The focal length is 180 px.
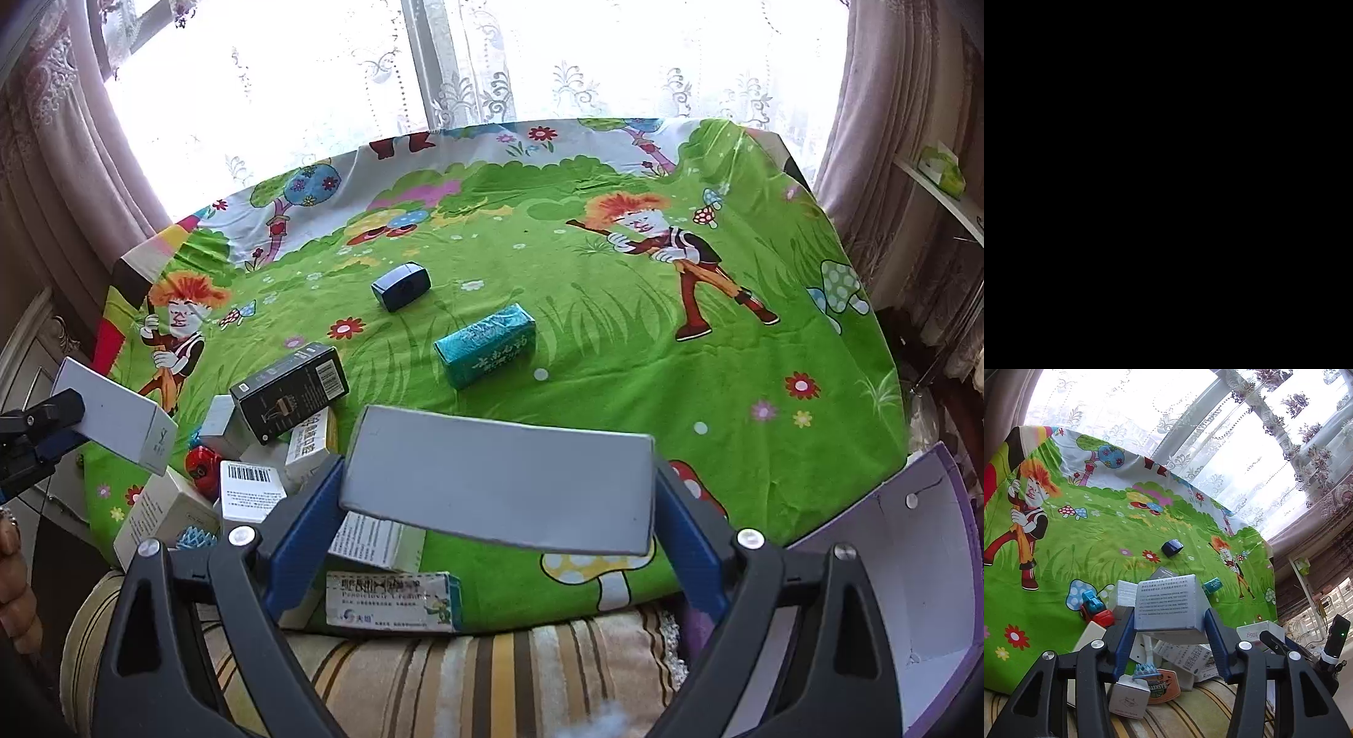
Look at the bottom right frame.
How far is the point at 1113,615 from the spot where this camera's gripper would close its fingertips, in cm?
11.3

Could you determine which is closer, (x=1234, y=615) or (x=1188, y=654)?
(x=1188, y=654)

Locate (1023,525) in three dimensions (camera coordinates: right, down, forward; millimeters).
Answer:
(-241, -52, 214)

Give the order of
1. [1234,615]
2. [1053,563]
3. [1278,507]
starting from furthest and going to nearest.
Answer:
[1278,507], [1234,615], [1053,563]

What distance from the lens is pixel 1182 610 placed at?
0.099 metres

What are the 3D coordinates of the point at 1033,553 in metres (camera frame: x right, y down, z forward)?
(-0.208, -0.003, 0.212)

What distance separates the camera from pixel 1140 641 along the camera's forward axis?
23.2cm

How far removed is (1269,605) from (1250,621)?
0.586ft

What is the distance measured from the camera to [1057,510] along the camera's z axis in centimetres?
28.7

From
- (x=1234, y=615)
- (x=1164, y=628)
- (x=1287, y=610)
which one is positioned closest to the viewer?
(x=1164, y=628)

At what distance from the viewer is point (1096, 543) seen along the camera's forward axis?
0.299 meters

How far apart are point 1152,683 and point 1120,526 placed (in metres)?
0.303

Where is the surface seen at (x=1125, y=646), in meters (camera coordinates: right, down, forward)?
(-0.022, 0.047, 0.079)

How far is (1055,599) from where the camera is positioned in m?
0.196

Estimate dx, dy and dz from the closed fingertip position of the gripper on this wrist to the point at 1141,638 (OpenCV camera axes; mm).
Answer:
(-42, 81, 107)

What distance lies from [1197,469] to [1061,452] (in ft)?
1.666

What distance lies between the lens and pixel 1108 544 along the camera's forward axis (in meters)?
0.315

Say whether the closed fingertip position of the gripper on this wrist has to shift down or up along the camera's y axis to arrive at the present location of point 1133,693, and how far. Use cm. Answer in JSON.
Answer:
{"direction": "down", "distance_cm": 10.3}

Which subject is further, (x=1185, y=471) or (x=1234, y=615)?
(x=1185, y=471)

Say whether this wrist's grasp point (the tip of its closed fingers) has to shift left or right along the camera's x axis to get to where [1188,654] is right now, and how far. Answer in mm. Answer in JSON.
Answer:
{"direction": "right", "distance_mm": 23}

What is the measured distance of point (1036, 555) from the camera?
0.214 meters

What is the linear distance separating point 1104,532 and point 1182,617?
0.278m

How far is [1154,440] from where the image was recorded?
57.3 centimetres

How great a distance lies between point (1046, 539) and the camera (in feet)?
0.791

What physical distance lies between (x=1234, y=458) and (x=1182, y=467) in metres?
0.241

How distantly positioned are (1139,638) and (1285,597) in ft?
6.018

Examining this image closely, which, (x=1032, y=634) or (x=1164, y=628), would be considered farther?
(x=1032, y=634)
